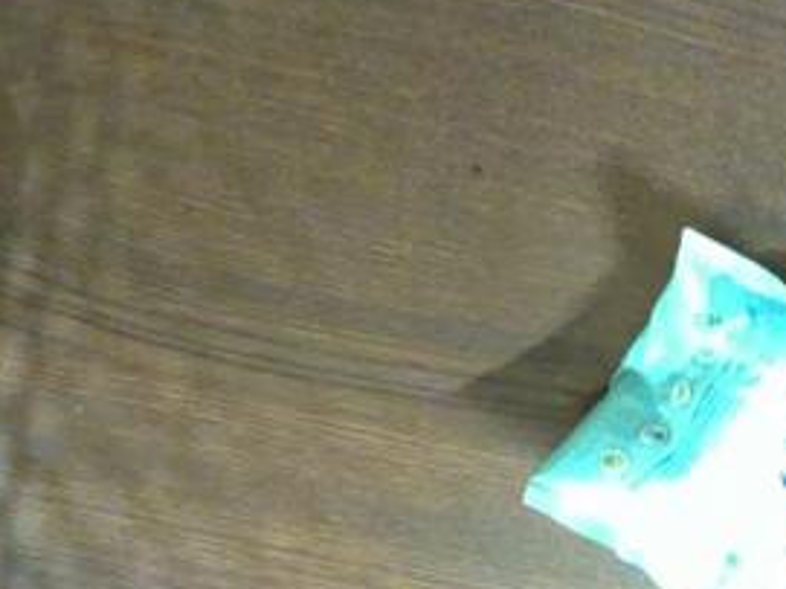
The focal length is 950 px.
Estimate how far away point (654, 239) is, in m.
0.38
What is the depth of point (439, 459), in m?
0.37
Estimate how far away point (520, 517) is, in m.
0.37
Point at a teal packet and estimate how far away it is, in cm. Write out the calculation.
Location: (659, 477)
Endpoints: (633, 564), (779, 280)
Size in pixels = sqrt((779 - 633)**2 + (564 - 280)**2) = 319 px
True size ~ 11.8 cm
Distance = focal length * true size / size in pixels = 950 * 11.8 / 319 = 35.1 cm
